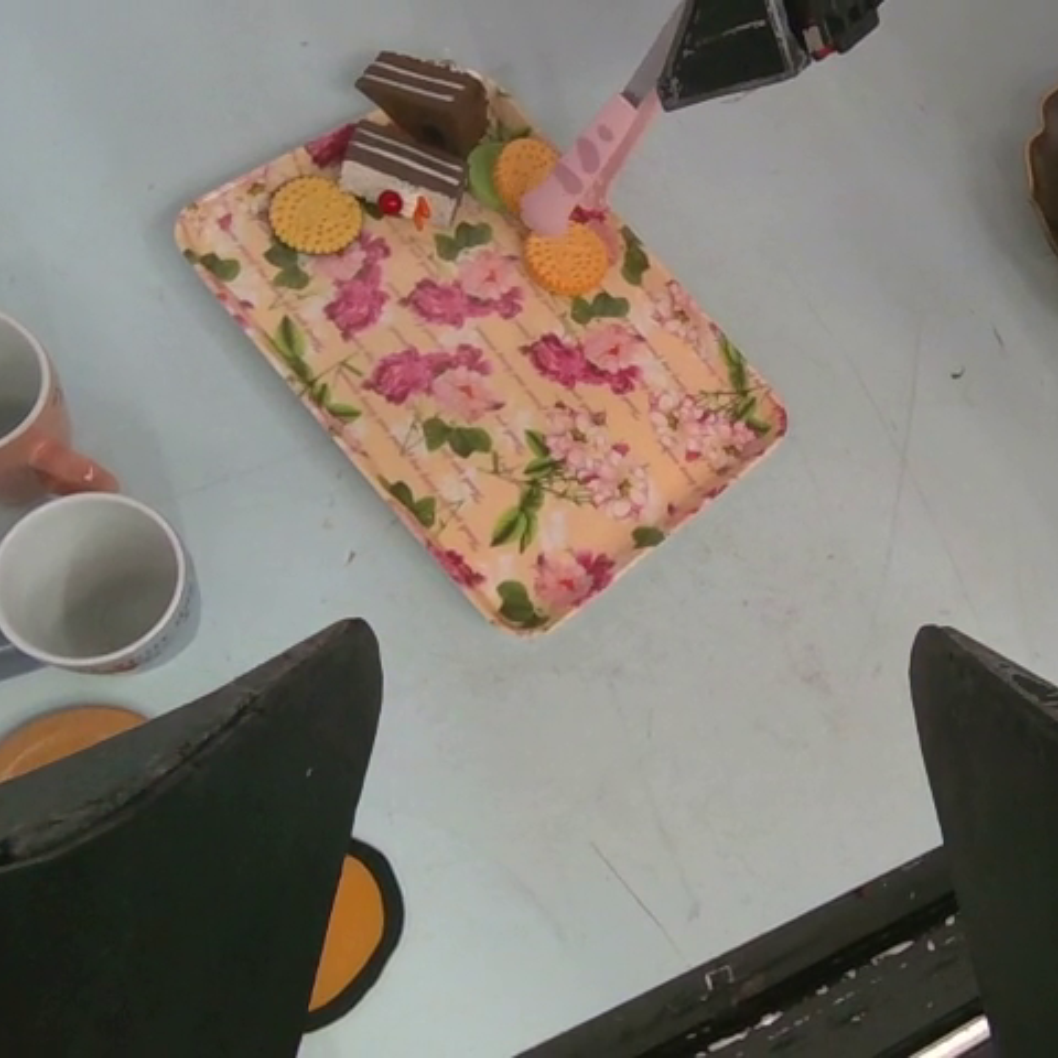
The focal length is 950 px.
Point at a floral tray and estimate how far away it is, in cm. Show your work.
Location: (549, 419)
Edge pixels: (321, 140), (660, 543)
Span in the image = sqrt((660 - 321)**2 + (543 - 140)**2) = 527 px
Physical span ~ 29.5 cm
Distance = focal length * physical span / span in the image = 950 * 29.5 / 527 = 53.2 cm
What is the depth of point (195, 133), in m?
0.53
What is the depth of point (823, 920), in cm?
48.3
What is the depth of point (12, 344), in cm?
38.9
